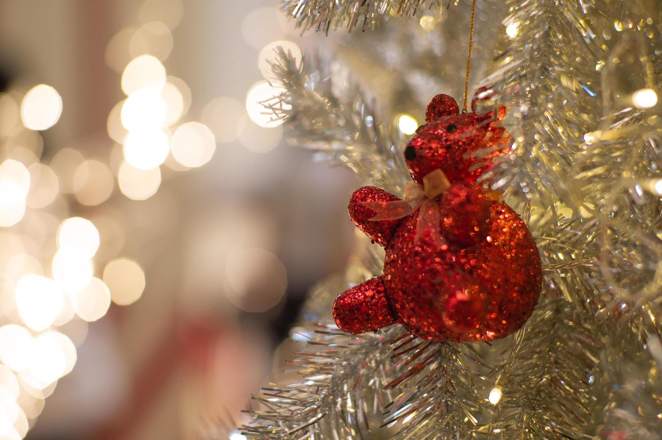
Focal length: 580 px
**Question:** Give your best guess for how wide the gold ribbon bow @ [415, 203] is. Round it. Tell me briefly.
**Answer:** About 3 cm.

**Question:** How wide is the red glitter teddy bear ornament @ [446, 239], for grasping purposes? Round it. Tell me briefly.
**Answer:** 8 cm

